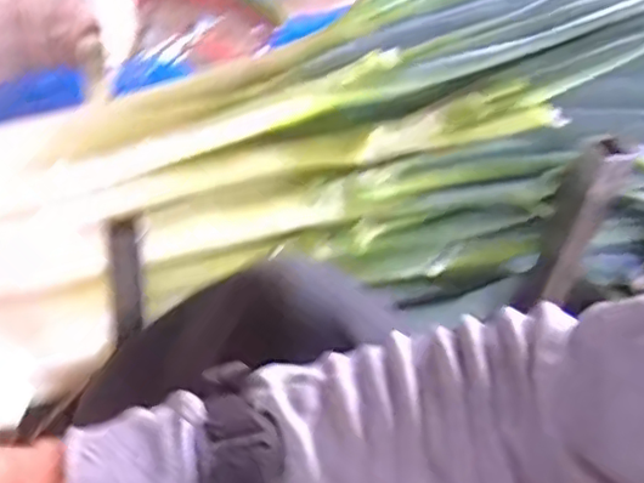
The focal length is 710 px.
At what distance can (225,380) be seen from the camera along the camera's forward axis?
318mm

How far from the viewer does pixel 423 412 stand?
0.315 metres

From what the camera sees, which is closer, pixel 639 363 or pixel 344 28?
pixel 639 363

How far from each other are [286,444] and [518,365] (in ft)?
0.356

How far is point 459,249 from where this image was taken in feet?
1.886

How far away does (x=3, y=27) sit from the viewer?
1142mm

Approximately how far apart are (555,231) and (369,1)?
0.979ft

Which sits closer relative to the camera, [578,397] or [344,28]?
[578,397]

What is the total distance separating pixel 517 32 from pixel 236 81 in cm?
25.3

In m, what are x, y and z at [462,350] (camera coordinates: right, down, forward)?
(0.063, 0.049, 0.333)

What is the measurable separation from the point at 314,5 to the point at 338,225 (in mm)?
1363

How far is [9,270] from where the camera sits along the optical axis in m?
0.554

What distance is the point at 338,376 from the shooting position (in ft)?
1.055

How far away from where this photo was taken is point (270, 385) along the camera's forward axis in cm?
31.0

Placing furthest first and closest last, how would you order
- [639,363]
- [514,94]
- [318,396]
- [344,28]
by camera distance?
[344,28], [514,94], [318,396], [639,363]

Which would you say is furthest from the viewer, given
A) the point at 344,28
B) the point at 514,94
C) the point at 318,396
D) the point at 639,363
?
the point at 344,28

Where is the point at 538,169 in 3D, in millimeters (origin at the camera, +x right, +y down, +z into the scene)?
(164, -56, 551)

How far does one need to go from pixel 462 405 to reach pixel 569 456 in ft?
0.152

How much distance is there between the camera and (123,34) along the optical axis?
1.420 meters

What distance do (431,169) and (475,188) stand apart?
36mm

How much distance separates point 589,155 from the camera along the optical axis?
0.517 metres

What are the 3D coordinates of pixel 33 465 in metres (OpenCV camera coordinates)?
(-0.106, 0.082, 0.263)
